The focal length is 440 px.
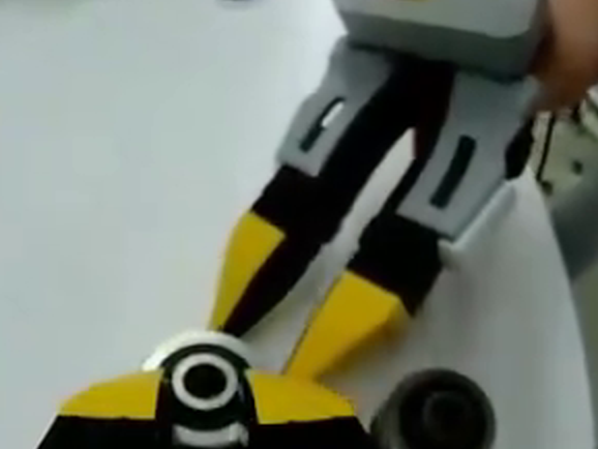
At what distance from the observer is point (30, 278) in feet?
0.526

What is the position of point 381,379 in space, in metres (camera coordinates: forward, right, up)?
(0.158, 0.033, -0.058)

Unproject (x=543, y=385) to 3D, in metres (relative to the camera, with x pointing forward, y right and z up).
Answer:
(0.163, 0.110, -0.071)

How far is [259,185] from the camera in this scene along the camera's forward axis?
23.4 cm

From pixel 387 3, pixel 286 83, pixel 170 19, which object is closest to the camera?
pixel 387 3

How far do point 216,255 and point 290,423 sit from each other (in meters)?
0.114

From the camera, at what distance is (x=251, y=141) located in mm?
267

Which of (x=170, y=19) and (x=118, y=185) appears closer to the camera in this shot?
(x=118, y=185)

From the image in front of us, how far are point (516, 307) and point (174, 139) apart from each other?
0.214 meters

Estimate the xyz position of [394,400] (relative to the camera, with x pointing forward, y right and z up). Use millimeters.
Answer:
(134, 33, -57)

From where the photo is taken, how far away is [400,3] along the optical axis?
0.398 ft

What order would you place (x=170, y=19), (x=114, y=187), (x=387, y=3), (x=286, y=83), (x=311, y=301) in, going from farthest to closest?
(x=170, y=19)
(x=286, y=83)
(x=114, y=187)
(x=311, y=301)
(x=387, y=3)

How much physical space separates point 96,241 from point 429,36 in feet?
0.530

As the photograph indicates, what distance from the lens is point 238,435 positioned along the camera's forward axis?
0.117m

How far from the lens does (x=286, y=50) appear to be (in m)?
0.401

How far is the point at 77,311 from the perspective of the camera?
154mm

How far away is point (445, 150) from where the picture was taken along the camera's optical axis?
0.137 m

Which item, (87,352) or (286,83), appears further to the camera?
(286,83)

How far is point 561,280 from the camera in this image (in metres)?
0.214

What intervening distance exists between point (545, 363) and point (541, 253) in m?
0.076

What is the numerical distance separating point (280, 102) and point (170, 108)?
3.14 inches

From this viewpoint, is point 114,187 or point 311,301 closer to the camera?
point 311,301

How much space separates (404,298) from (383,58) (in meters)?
0.092
